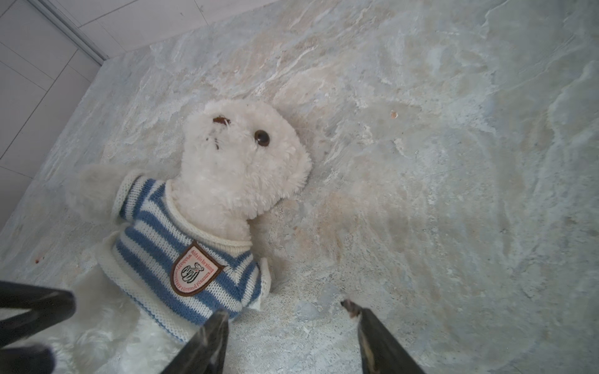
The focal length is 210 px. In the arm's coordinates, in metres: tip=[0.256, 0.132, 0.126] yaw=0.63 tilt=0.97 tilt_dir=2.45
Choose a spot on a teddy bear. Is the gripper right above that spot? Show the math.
Teddy bear: pixel (239, 162)
Spot straight below the gripper: (329, 317)
Gap right in the picture ≈ -0.055 m
Gap up in the picture ≈ 0.114 m
Picture right, in the arm's axes = (cos(yaw), sin(yaw)) = (cos(0.63), sin(0.63)) = (0.808, 0.589)
Picture up, in the arm's axes = (-sin(yaw), cos(yaw)) = (-0.589, 0.808)
Move = gap right × picture right + gap up × picture up = -0.055 × (0.808, 0.589) + 0.114 × (-0.589, 0.808) = (-0.112, 0.060) m
New position = tip + move = (0.256, 0.132) + (-0.112, 0.060) = (0.144, 0.192) m
Distance to move = √((-0.112)² + 0.060²) = 0.127 m
Lined up (within 0.02 m)? 0.127 ≥ 0.02, so no
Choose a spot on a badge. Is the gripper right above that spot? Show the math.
Badge: pixel (194, 269)
Spot straight below the gripper: (329, 317)
Gap right in the picture ≈ -0.093 m
Gap up in the picture ≈ 0.033 m
Picture right, in the arm's axes = (cos(yaw), sin(yaw)) = (cos(0.63), sin(0.63)) = (0.808, 0.589)
Picture up, in the arm's axes = (-sin(yaw), cos(yaw)) = (-0.589, 0.808)
Move = gap right × picture right + gap up × picture up = -0.093 × (0.808, 0.589) + 0.033 × (-0.589, 0.808) = (-0.095, -0.028) m
New position = tip + move = (0.256, 0.132) + (-0.095, -0.028) = (0.161, 0.104) m
Distance to move = √((-0.095)² + (-0.028)²) = 0.099 m
Lined up (within 0.02 m)? 0.099 ≥ 0.02, so no
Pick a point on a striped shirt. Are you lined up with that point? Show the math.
Striped shirt: pixel (181, 233)
Spot straight below the gripper: (329, 317)
Gap right in the picture ≈ -0.102 m
Gap up in the picture ≈ 0.059 m
Picture right, in the arm's axes = (cos(yaw), sin(yaw)) = (cos(0.63), sin(0.63)) = (0.808, 0.589)
Picture up, in the arm's axes = (-sin(yaw), cos(yaw)) = (-0.589, 0.808)
Move = gap right × picture right + gap up × picture up = -0.102 × (0.808, 0.589) + 0.059 × (-0.589, 0.808) = (-0.117, -0.012) m
New position = tip + move = (0.256, 0.132) + (-0.117, -0.012) = (0.139, 0.120) m
Distance to move = √((-0.117)² + (-0.012)²) = 0.118 m
Lined up (within 0.02 m)? 0.118 ≥ 0.02, so no
